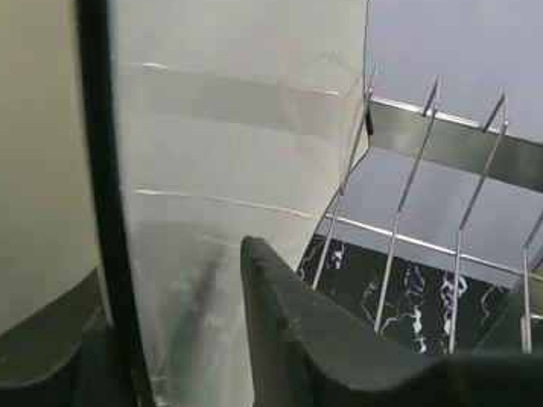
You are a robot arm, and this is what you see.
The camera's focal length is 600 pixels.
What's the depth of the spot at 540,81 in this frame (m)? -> 0.538
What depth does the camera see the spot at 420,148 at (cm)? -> 30.7
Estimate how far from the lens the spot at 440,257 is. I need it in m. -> 0.714
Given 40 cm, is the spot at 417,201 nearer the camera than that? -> nope
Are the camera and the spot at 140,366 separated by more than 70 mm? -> yep
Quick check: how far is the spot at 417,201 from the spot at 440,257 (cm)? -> 9.0
